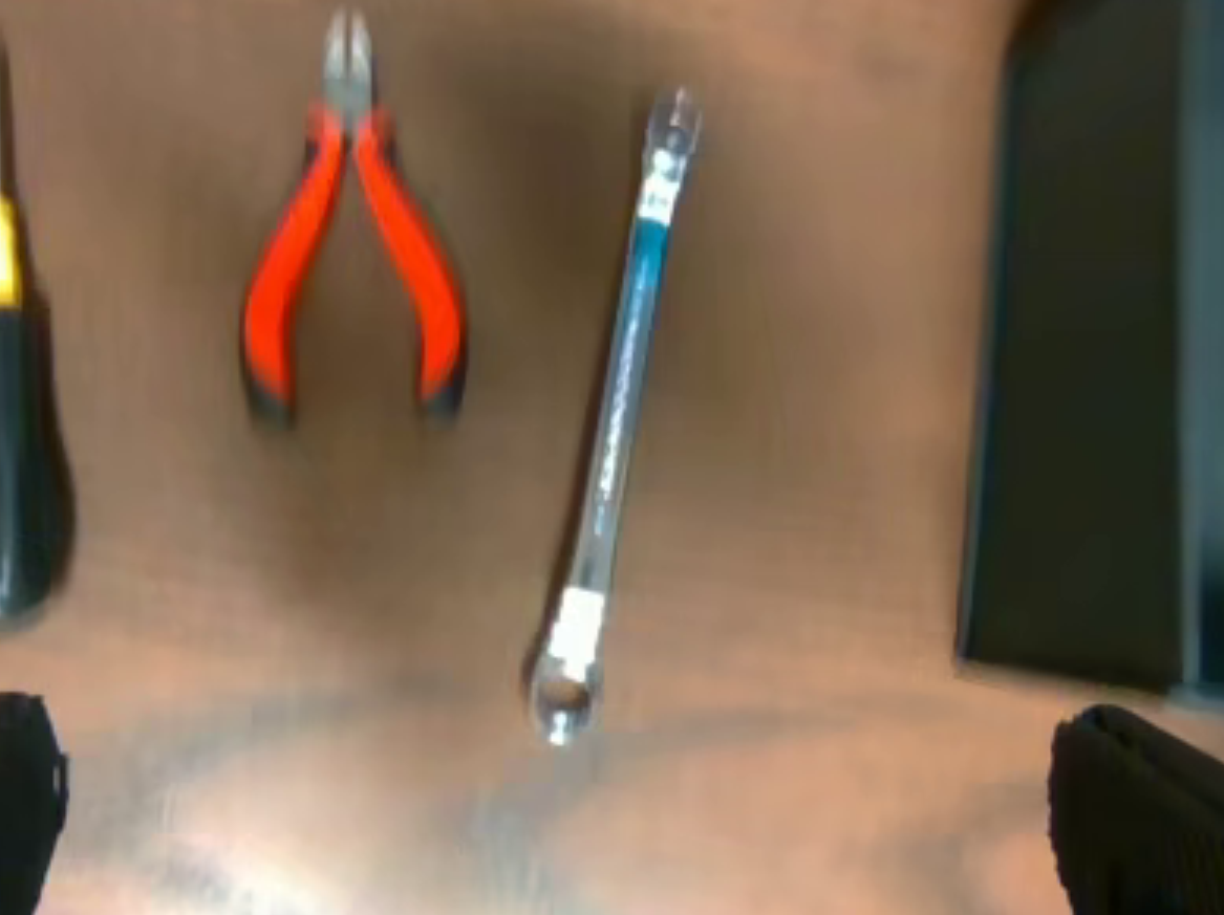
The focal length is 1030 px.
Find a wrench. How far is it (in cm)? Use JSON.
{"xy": [564, 677], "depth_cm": 25.0}
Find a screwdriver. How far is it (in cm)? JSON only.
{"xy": [11, 482], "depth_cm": 22.7}
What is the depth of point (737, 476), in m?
0.270
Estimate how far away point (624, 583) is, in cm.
26.0
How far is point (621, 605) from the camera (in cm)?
25.9
